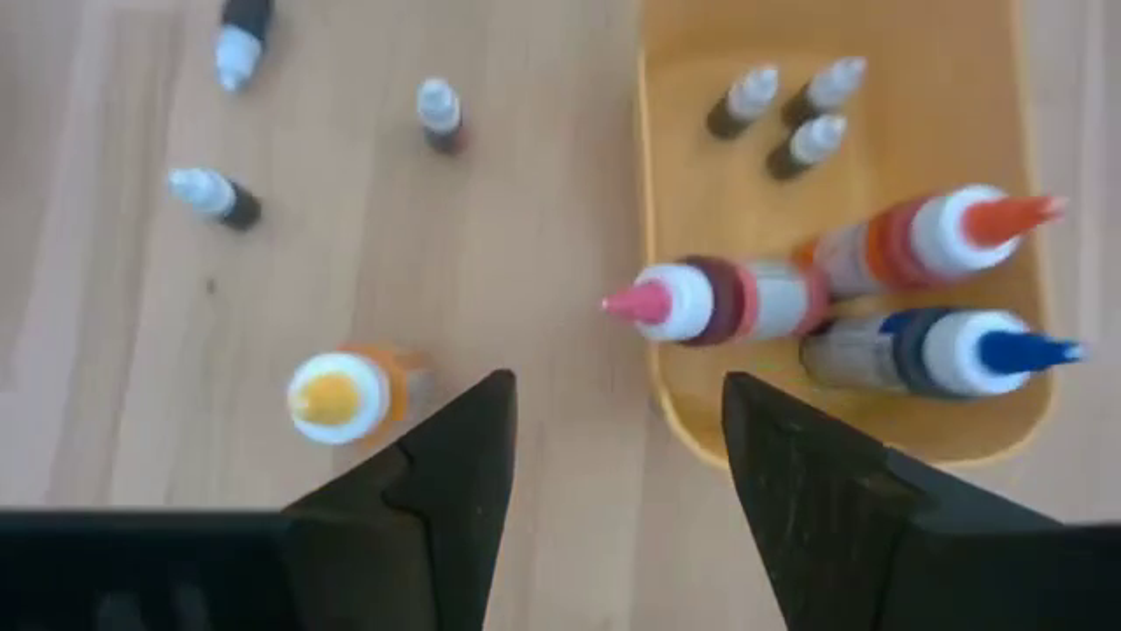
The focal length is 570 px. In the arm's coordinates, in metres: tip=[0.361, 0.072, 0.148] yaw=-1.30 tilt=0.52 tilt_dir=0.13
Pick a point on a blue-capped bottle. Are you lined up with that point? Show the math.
Blue-capped bottle: at (943, 353)
Where the gripper would land: (557, 408)
Offset right in the image ≈ 0.116 m
Offset up in the image ≈ 0.019 m
Image right, in the arm's axes = (cos(yaw), sin(yaw)) = (cos(-1.30), sin(-1.30)) = (0.267, -0.964)
Image up, in the arm's axes = (-sin(yaw), cos(yaw)) = (0.964, 0.267)
Move = offset right × image right + offset up × image up = 0.116 × (0.267, -0.964) + 0.019 × (0.964, 0.267) = (0.049, -0.107) m
Target = tip + move = (0.361, 0.072) + (0.049, -0.107) = (0.410, -0.035) m
Length of the move = √(0.049² + (-0.107)²) = 0.118 m
Lined up (within 0.02 m)? 0.118 ≥ 0.02, so no
